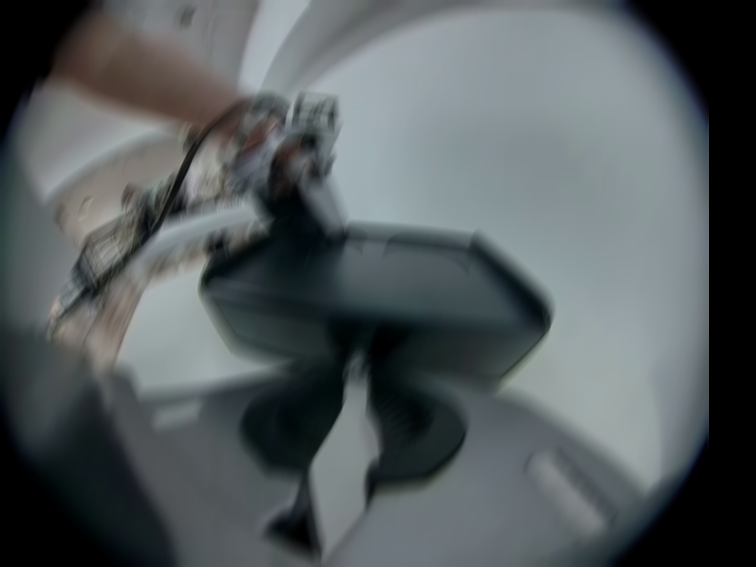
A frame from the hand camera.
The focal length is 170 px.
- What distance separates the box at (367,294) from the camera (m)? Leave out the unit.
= 0.106
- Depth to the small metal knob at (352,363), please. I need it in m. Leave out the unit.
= 0.103
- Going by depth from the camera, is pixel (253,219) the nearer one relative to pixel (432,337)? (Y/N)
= N
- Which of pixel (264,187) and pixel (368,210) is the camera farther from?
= pixel (368,210)
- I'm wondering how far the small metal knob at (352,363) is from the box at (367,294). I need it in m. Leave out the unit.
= 0.047
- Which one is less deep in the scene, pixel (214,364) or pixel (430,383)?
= pixel (430,383)
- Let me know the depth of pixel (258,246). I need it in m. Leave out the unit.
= 0.143
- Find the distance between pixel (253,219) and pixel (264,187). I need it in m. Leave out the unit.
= 0.686
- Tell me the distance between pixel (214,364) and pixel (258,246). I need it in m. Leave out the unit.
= 0.125
